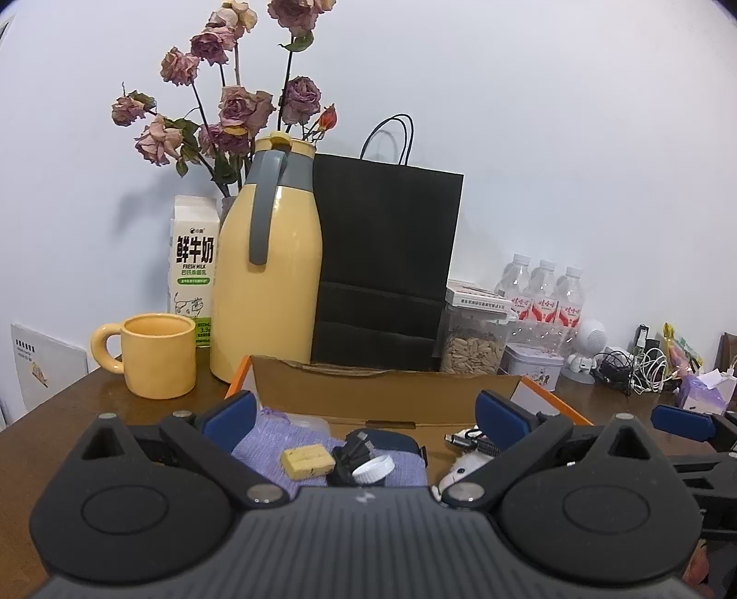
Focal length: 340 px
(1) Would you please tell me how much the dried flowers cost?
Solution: I'm afraid I can't tell the price of the flowers from the photo.
(2) Can you tell how far the purple cloth at <272, 443> is from the camera?
Solution: About 8.7 in.
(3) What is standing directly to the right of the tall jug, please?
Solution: That is a black paper bag with handles.
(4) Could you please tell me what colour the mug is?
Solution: The mug is yellow.
(5) With the yellow block at <307, 461> as zero, what's the depth of the yellow thermos at <267, 276>?
Solution: About 6.6 in.
(6) Give me the range from the camera to the open cardboard box at <387, 392>.
Solution: About 14.4 in.
